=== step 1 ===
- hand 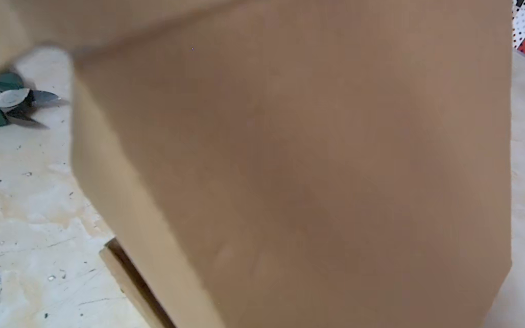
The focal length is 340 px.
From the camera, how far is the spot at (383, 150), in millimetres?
100
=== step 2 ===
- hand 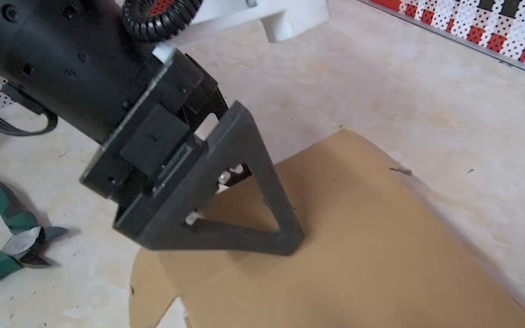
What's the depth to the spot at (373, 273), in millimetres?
175
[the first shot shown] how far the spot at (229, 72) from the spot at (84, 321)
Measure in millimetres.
192
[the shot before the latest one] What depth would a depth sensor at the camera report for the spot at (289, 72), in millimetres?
75
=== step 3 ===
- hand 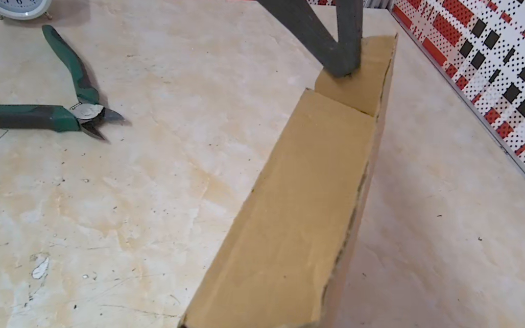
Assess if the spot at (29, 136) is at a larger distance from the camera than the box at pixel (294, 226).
Yes
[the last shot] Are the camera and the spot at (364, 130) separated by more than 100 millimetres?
Yes
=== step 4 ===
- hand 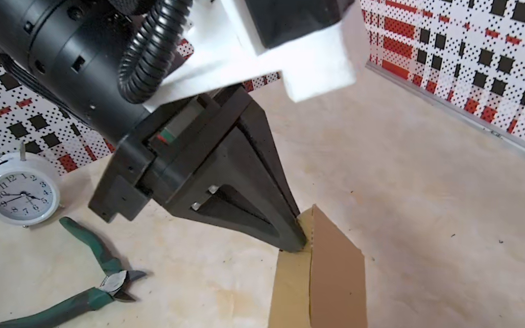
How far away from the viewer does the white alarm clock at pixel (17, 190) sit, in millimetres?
479
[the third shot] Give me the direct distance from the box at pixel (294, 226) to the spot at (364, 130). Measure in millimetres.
70
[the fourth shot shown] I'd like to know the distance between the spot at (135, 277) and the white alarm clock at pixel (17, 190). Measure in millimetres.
213
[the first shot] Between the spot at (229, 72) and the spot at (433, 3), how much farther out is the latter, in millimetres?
41
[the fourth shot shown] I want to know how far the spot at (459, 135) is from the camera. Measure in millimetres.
482
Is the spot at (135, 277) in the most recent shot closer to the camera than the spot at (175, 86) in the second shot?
No
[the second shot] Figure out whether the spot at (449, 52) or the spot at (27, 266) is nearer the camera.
spot at (27, 266)
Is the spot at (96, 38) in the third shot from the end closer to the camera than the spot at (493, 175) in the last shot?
Yes
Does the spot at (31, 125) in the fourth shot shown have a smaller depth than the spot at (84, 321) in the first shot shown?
No
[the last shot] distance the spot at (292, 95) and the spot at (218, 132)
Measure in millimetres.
48
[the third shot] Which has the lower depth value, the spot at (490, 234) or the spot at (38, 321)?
spot at (38, 321)
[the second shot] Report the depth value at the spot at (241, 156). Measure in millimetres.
144
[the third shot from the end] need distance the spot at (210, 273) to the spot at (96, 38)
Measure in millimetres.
115
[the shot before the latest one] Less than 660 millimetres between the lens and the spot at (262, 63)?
Yes
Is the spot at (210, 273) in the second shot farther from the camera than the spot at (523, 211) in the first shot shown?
No
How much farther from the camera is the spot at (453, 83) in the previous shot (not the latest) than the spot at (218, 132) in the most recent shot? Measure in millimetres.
437
